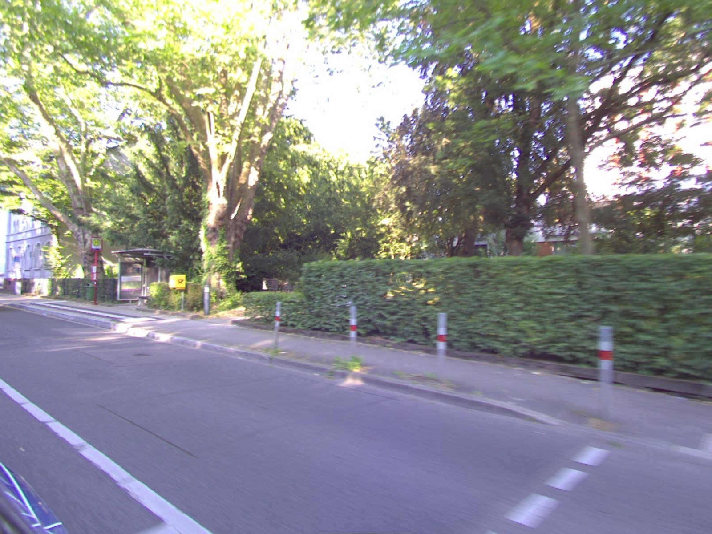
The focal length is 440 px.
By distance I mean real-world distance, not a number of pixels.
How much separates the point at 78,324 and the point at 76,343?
553 centimetres

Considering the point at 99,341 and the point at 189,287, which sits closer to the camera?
the point at 99,341

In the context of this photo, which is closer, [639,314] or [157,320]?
[639,314]

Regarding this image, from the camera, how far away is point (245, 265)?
1917cm

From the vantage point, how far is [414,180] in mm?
16929

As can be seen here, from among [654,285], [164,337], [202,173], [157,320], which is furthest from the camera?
[202,173]

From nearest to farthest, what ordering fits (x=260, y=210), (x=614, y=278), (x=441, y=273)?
(x=614, y=278) → (x=441, y=273) → (x=260, y=210)

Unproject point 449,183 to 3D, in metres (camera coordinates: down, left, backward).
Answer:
(-3.08, -3.56, -16.77)

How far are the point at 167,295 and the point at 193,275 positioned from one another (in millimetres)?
1842

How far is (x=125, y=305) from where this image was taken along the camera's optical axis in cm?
2022

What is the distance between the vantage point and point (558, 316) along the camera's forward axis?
668 centimetres

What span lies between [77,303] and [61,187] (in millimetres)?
9189

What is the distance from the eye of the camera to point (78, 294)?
23.5 metres

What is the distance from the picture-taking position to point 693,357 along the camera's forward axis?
5936mm

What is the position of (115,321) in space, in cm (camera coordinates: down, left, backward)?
(164, 743, -1398)

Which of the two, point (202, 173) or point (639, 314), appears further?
point (202, 173)

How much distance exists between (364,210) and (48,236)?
24.8 metres

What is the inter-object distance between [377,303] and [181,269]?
1196cm

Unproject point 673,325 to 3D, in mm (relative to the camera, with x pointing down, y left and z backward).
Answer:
(757, -4188, -5737)

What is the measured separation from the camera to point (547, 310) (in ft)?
22.6

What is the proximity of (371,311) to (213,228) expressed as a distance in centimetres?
866

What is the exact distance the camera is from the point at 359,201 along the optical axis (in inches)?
1173

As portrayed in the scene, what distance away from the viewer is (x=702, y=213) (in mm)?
14145
